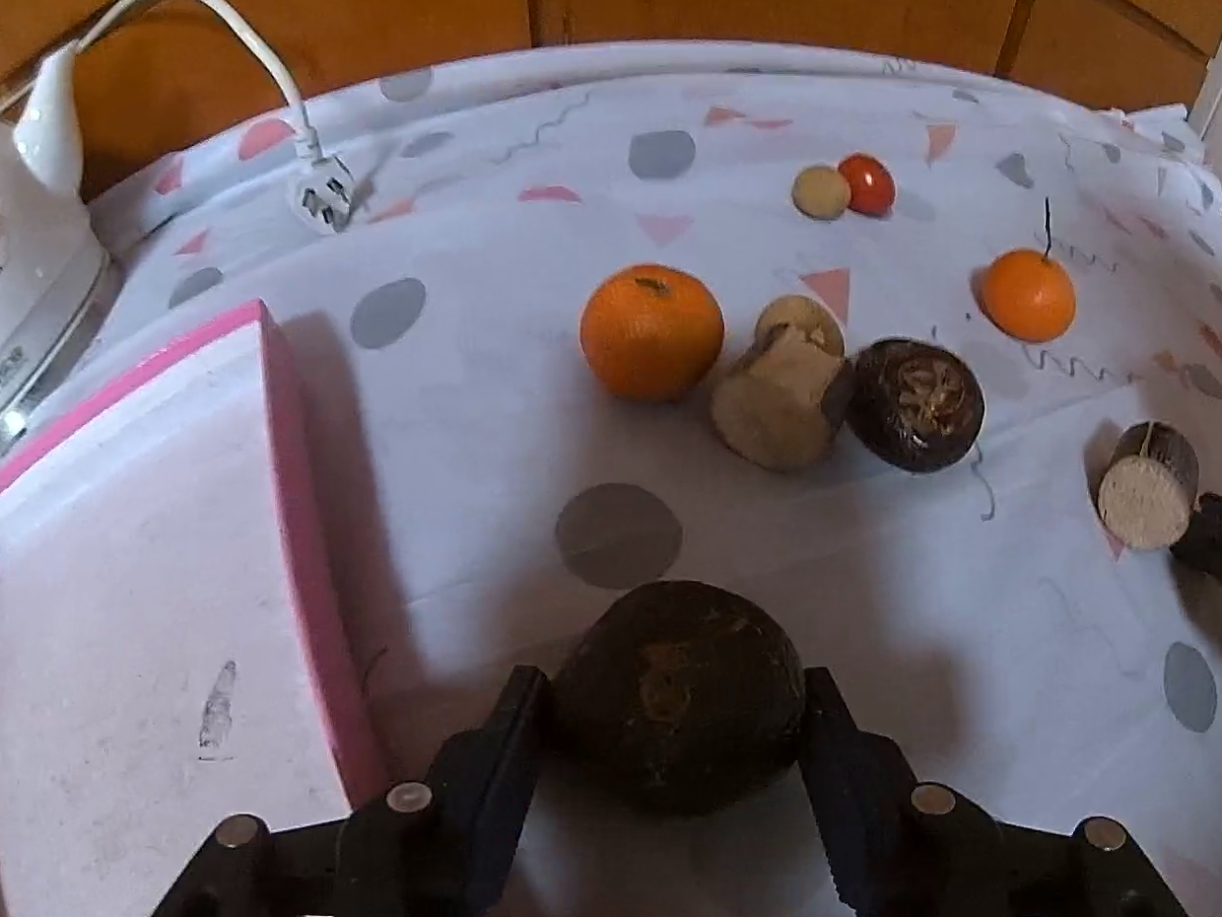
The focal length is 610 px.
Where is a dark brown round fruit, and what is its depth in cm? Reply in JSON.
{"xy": [681, 698], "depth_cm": 10.0}
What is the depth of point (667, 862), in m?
0.110
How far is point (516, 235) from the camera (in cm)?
20.5
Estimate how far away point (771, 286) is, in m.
0.210
